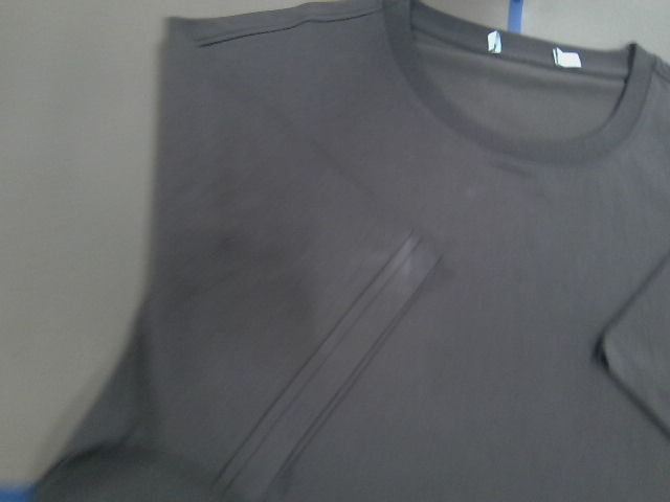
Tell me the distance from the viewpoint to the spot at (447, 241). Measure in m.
roughly 0.290 m
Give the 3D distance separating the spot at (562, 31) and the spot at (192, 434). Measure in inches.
roughly 14.1 in
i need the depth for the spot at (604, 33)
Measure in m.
roughly 0.356 m
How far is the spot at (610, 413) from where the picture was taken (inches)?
roughly 11.1 in
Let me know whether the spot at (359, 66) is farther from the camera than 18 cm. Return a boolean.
true
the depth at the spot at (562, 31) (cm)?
roughly 34.8 cm
